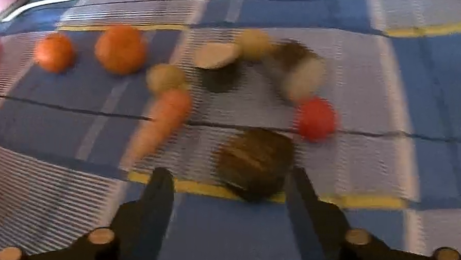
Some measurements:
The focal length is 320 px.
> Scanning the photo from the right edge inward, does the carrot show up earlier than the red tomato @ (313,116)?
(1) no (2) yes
1
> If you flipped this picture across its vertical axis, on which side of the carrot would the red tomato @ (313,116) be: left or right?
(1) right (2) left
2
